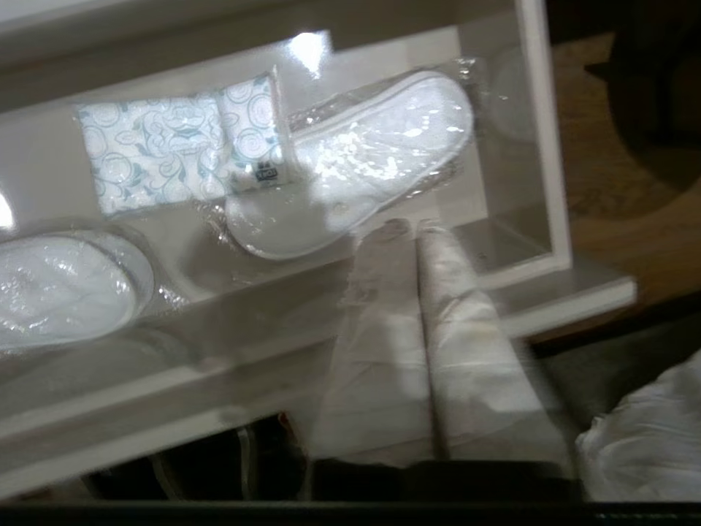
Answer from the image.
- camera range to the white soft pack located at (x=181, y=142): 400 mm
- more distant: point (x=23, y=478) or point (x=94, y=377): Point (x=94, y=377)
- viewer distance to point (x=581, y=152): 946 mm
